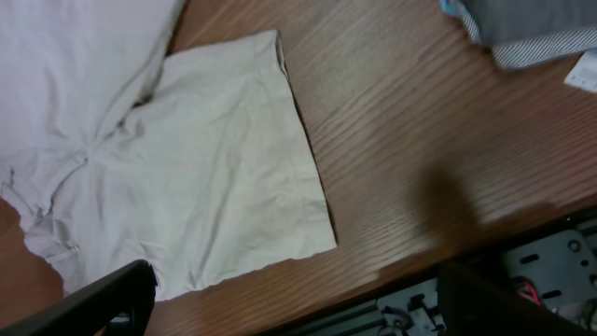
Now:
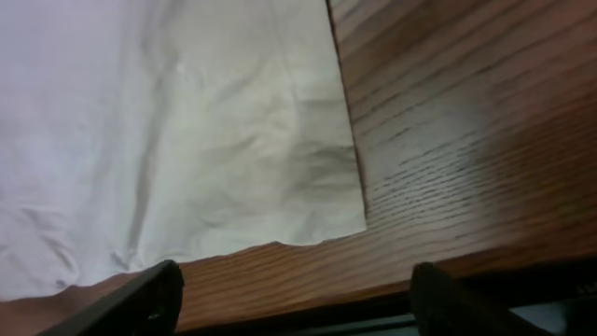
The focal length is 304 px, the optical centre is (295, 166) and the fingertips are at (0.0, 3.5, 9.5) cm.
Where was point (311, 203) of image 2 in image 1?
[306, 230]
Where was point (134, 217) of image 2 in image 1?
[206, 248]
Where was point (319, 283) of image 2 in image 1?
[316, 290]
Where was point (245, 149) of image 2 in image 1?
[272, 203]
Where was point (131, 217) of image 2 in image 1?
[205, 248]
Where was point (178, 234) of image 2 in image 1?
[231, 257]
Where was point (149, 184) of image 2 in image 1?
[218, 226]
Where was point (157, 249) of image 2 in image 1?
[216, 271]
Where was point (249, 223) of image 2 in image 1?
[273, 244]
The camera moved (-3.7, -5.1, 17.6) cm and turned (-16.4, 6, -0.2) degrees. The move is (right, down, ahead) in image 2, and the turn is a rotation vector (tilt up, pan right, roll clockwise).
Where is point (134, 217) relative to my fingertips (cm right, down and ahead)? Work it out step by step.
Same point in image 1: (206, 248)
Lens distortion: small
With the camera's turn undone = (206, 248) rotated by (16.4, -6, 0.2) degrees = (174, 160)
Parallax in y = 160 - 217 = -57 px
Pixels from centre = 160 - 166 = -6 px
Depth = (focal length · move down - pixels from centre · move ahead) / parallax = (304 · (-5.1) - (-6) · 17.6) / (-57) = (-1550.4 - (-105.6)) / (-57) = -1444.8 / (-57) = 25.3 cm
Right of the camera = (x - centre x) · depth / focal length = (134 - 295) · 25.3 / 304 = -13.4 cm
Down from the camera = (y - centre y) · depth / focal length = (217 - 166) · 25.3 / 304 = 4.2 cm
Offset = (right, down, depth) - fingertips = (-13.4, 4.2, 25.3) - (0.0, 3.5, 9.5) = (-13.4, 0.7, 15.8) cm
Between the fingers? no
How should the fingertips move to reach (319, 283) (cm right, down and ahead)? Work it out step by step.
Same point in image 1: (316, 290)
Lens distortion: small
With the camera's turn undone = (316, 290) rotated by (16.4, -6, 0.2) degrees = (283, 197)
Parallax in y = 197 - 283 = -86 px
Pixels from centre = 197 - 166 = 31 px
Depth = (focal length · move down - pixels from centre · move ahead) / parallax = (304 · (-5.1) - 31 · 17.6) / (-86) = (-1550.4 - 545.6) / (-86) = -2096 / (-86) = 24.4 cm
Right of the camera = (x - centre x) · depth / focal length = (319 - 295) · 24.4 / 304 = 1.9 cm
Down from the camera = (y - centre y) · depth / focal length = (283 - 166) · 24.4 / 304 = 9.4 cm
Offset = (right, down, depth) - fingertips = (1.9, 9.4, 24.4) - (0.0, 3.5, 9.5) = (1.9, 5.9, 14.9) cm
Between the fingers? no
